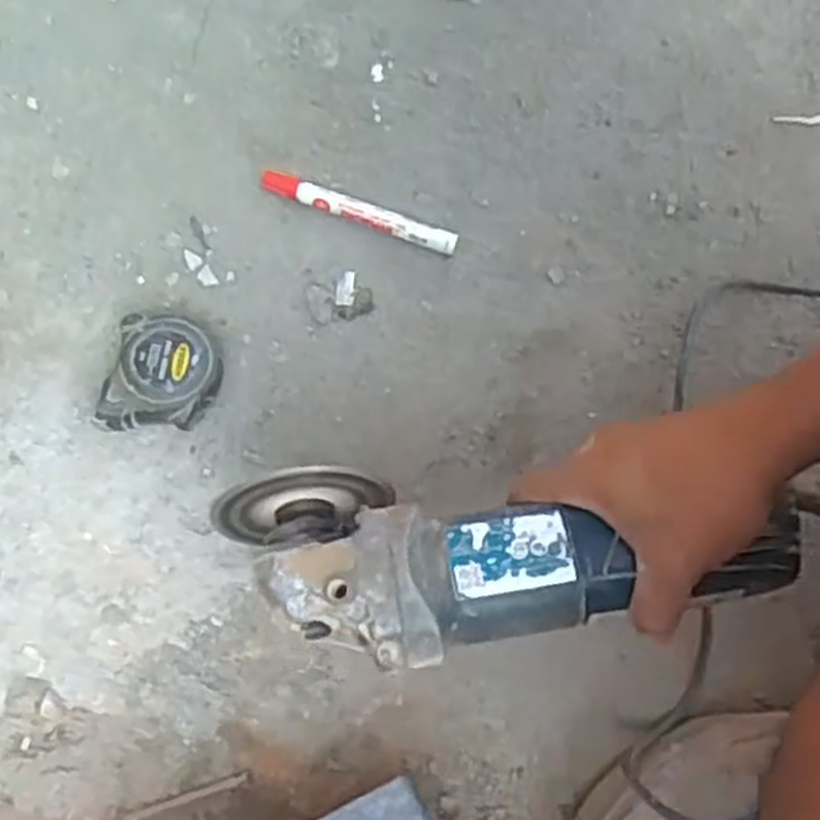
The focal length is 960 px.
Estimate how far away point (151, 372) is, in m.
0.616
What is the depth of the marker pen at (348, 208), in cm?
68.5
